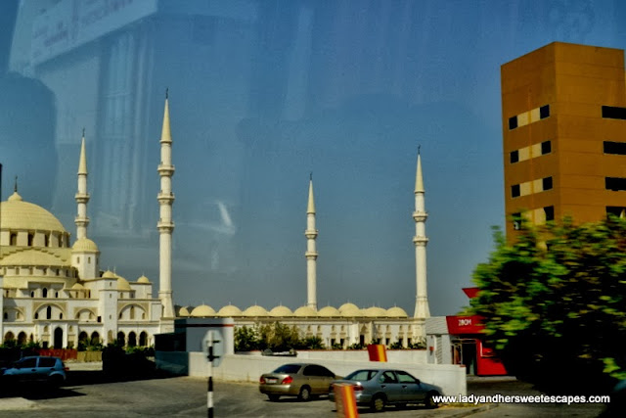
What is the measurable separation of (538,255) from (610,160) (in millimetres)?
36335

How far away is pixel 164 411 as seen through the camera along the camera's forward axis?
2483 cm

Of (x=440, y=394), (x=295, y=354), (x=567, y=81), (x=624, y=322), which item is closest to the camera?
(x=624, y=322)

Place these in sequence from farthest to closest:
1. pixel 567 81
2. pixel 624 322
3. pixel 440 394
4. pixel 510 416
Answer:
1. pixel 567 81
2. pixel 440 394
3. pixel 510 416
4. pixel 624 322

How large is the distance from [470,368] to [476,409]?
71.5ft

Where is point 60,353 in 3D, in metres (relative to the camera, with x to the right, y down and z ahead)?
(-21.52, 12.32, 73.44)

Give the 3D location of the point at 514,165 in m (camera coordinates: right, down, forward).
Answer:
(11.95, -2.55, 51.03)

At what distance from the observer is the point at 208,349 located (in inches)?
709

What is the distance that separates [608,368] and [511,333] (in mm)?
1526

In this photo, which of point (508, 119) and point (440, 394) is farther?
point (508, 119)

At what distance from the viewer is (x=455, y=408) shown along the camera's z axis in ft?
80.6

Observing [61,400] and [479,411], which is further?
[61,400]

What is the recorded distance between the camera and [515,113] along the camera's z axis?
51156 mm

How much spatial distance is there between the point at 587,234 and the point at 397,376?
12.0 meters

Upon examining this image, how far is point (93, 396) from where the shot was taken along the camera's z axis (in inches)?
1190

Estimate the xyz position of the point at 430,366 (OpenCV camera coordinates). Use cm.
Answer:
(371, 496, 2717)

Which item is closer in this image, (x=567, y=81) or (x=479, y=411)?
(x=479, y=411)

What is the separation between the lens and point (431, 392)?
25.0m

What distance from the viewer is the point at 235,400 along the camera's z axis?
27.8 m

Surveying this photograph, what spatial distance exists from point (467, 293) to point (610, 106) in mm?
13689

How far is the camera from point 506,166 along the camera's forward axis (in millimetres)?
51688

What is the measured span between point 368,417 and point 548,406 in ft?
15.1

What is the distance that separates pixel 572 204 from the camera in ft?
154
